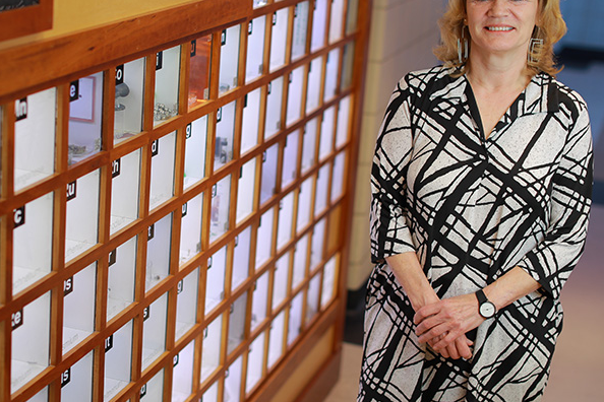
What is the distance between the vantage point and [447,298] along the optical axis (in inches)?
75.9

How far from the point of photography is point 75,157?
158cm

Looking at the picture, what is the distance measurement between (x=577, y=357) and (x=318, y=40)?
6.09ft

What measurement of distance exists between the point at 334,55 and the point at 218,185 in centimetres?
94

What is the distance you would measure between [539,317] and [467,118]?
440 millimetres

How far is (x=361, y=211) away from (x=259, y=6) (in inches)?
74.9

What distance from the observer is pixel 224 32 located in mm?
2125

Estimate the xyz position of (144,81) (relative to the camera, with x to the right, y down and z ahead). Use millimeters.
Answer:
(-288, -219, 1763)

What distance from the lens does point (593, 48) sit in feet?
34.5

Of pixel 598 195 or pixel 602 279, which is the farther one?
pixel 598 195

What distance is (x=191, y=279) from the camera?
217 cm

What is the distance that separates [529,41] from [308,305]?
60.4 inches

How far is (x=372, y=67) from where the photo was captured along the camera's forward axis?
12.8 ft

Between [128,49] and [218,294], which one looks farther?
[218,294]

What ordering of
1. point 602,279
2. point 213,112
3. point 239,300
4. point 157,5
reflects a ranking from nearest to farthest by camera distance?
point 157,5, point 213,112, point 239,300, point 602,279

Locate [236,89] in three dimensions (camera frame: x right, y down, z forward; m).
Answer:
(-0.15, -0.26, 2.22)

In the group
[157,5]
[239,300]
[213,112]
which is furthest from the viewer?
[239,300]

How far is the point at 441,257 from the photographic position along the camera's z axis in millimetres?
1939

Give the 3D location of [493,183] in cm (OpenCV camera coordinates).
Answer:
(37, -3, 189)

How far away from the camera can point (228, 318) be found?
242 cm

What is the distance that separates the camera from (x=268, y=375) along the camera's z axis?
9.44ft

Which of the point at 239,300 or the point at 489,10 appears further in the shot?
the point at 239,300

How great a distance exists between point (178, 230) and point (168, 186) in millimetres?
99
